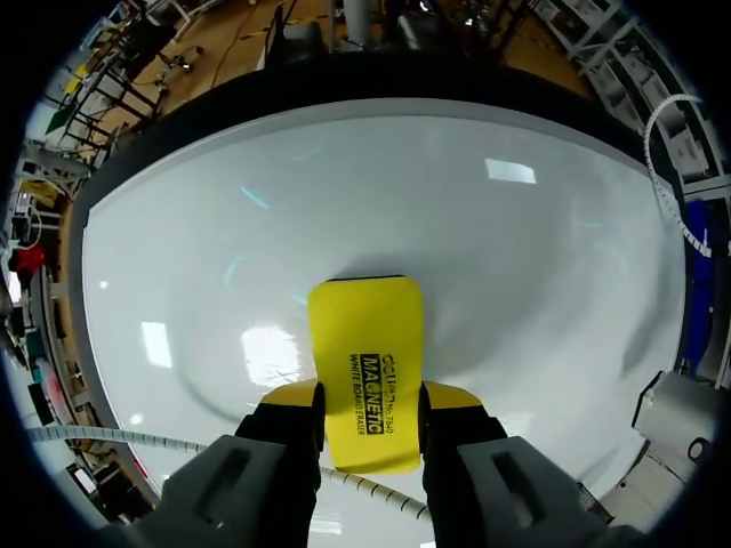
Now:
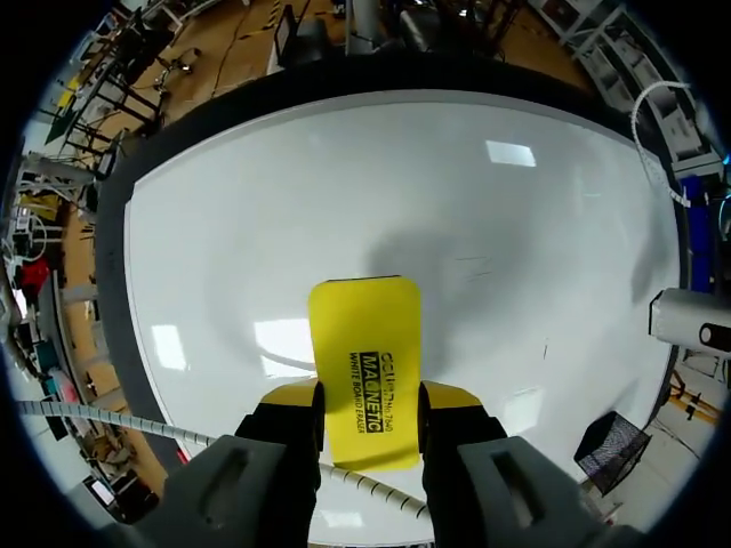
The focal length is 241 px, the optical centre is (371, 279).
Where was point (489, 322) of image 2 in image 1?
hidden
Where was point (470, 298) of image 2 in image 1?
hidden
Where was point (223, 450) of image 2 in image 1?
on the gripper
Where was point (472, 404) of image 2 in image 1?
on the gripper
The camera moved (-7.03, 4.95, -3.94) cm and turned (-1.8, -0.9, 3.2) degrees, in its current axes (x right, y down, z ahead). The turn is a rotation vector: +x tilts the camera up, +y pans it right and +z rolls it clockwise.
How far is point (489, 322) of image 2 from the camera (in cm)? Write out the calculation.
In image 1: hidden, so can't triangulate
Depth ≈ 17.0 cm
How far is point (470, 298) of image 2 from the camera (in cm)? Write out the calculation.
In image 1: hidden, so can't triangulate
Depth ≈ 17.0 cm
